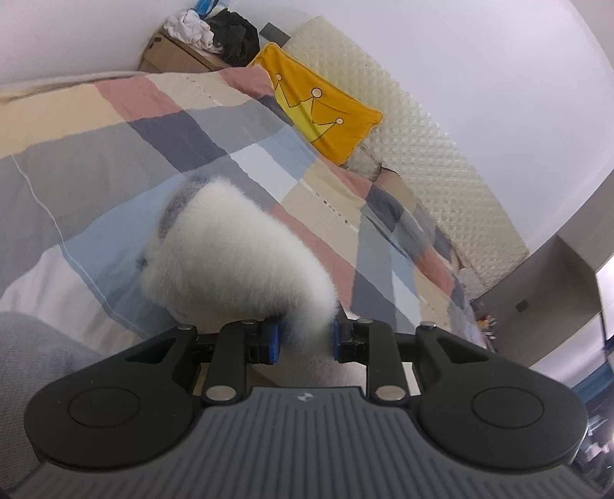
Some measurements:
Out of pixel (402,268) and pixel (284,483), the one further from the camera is pixel (402,268).
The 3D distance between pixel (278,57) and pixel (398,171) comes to 0.87 metres.
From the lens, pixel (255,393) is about 0.06 metres away.
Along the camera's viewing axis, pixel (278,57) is 1.22 metres out.
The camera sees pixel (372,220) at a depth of 1.15 metres.
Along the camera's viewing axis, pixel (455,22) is 1.09 metres out.
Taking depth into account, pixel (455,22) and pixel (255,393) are 1.82 metres apart.
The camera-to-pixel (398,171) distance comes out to 1.48 metres.
